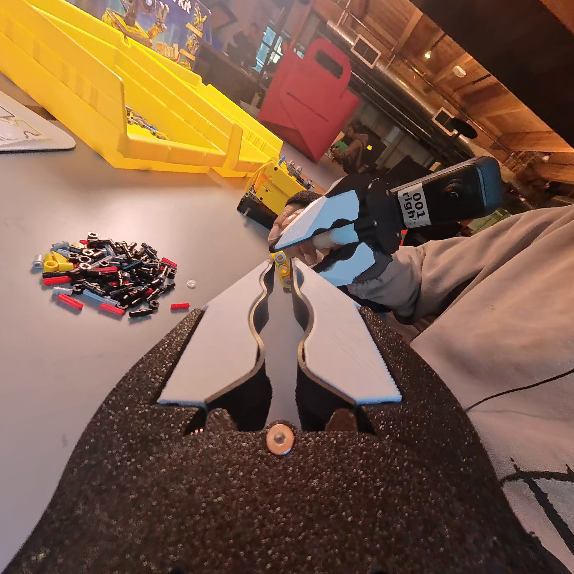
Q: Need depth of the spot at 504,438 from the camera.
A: Maybe 7.3 inches.
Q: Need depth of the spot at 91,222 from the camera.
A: Maybe 9.2 inches.
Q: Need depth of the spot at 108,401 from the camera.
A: Maybe 2.5 inches.
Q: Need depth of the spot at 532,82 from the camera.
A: Maybe 109.9 inches.
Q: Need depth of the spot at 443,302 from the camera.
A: Maybe 14.8 inches.
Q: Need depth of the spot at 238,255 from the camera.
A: Maybe 13.2 inches.
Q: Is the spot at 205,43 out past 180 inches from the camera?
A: No
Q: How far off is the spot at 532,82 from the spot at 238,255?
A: Around 175.9 inches, point to point.
